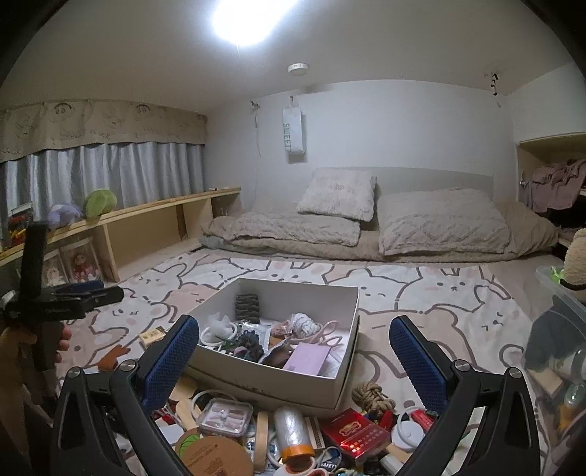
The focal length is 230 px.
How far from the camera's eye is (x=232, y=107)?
1379 millimetres

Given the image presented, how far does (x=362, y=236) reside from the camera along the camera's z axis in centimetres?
102.0

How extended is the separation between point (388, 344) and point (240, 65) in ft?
4.350

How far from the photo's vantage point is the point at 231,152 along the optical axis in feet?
4.929

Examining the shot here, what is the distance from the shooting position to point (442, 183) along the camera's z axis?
1103 mm

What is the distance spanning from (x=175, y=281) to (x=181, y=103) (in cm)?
119.4

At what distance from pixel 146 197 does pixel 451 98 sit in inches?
77.34

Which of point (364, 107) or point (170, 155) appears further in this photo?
point (170, 155)

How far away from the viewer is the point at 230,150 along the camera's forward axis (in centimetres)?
149.8

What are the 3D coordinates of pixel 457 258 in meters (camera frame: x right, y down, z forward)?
(0.683, 0.028, 0.773)

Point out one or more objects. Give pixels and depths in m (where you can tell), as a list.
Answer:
- cork coaster (212, 456)
- red cigarette pack (353, 430): 0.217 m
- knotted rope (372, 397)

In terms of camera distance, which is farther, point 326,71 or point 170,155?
point 170,155

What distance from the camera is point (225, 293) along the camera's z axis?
1.706 feet

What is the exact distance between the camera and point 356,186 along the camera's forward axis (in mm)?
1120

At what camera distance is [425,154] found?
1090mm

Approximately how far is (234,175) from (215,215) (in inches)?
12.93

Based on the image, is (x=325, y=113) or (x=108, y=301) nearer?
(x=108, y=301)

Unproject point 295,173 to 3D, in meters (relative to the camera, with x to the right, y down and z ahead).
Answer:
(-0.002, -0.509, 1.408)
